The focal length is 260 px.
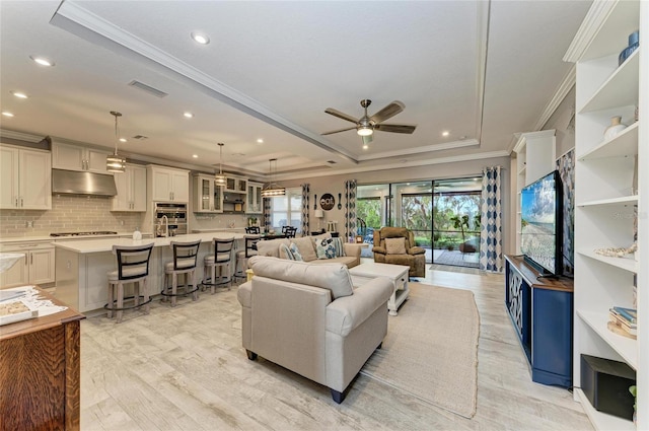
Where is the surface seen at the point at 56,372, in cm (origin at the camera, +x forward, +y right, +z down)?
(123, -128, 75)

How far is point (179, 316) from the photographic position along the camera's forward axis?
3342mm

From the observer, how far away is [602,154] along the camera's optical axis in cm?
178

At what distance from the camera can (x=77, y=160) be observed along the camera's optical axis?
5.05 metres

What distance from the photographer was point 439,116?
3.97m

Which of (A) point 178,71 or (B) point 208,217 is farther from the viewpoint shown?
(B) point 208,217

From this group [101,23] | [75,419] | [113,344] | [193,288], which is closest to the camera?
[75,419]

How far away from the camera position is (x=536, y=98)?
3.24 m

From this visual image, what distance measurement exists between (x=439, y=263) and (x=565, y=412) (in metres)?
5.24

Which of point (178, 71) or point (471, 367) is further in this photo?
point (178, 71)

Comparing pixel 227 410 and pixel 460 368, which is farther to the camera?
pixel 460 368

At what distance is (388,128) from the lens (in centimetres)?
344

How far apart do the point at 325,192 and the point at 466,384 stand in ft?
22.1

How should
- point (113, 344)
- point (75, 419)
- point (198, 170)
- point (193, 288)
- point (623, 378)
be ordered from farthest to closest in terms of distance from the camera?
point (198, 170) → point (193, 288) → point (113, 344) → point (623, 378) → point (75, 419)

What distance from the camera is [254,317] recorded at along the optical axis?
7.41 feet

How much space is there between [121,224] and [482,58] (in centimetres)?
736

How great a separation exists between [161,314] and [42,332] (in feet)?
8.13

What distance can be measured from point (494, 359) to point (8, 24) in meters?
4.90

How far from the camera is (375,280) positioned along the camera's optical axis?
2432 mm

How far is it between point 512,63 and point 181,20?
302 cm

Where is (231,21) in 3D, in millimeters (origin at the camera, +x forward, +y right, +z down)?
(2045, -737, -1538)

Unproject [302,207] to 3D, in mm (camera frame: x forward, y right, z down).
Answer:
(8664, -734, -273)

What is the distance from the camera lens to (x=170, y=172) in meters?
6.38
